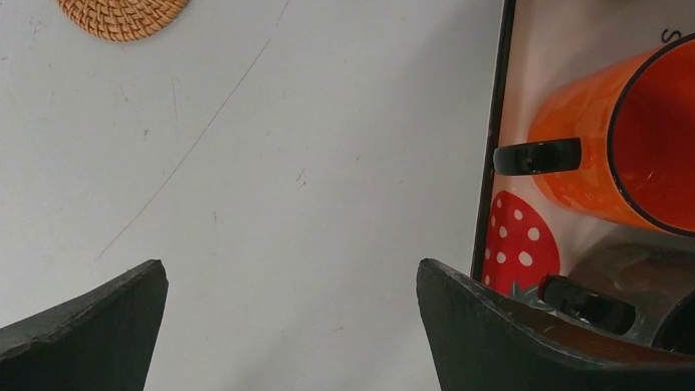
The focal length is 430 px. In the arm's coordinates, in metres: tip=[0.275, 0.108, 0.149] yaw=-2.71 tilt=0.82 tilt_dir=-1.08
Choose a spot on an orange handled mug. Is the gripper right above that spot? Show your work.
Orange handled mug: at (633, 116)
Going straight down, the gripper lands at: (303, 230)
Error right in the picture ≈ 0.196 m
Error up in the picture ≈ 0.070 m
Picture right, in the arm's axes = (cos(yaw), sin(yaw)) = (cos(-2.71), sin(-2.71)) = (-0.908, -0.418)
Picture up, in the arm's axes = (-sin(yaw), cos(yaw)) = (0.418, -0.908)
Move = error right × picture right + error up × picture up = 0.196 × (-0.908, -0.418) + 0.070 × (0.418, -0.908) = (-0.149, -0.145) m
Target = tip + move = (0.275, 0.108) + (-0.149, -0.145) = (0.126, -0.037) m
Length of the move = √((-0.149)² + (-0.145)²) = 0.208 m
Lined up (within 0.02 m)? 0.208 ≥ 0.02, so no
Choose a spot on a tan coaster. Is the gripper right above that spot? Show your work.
Tan coaster: at (121, 5)
Going straight down, the gripper lands at: (303, 230)
Error right in the picture ≈ -0.116 m
Error up in the picture ≈ 0.144 m
Picture right, in the arm's axes = (cos(yaw), sin(yaw)) = (cos(-2.71), sin(-2.71)) = (-0.908, -0.418)
Picture up, in the arm's axes = (-sin(yaw), cos(yaw)) = (0.418, -0.908)
Move = error right × picture right + error up × picture up = -0.116 × (-0.908, -0.418) + 0.144 × (0.418, -0.908) = (0.166, -0.082) m
Target = tip + move = (0.275, 0.108) + (0.166, -0.082) = (0.441, 0.026) m
Length of the move = √(0.166² + (-0.082)²) = 0.185 m
Lined up (within 0.02 m)? 0.185 ≥ 0.02, so no
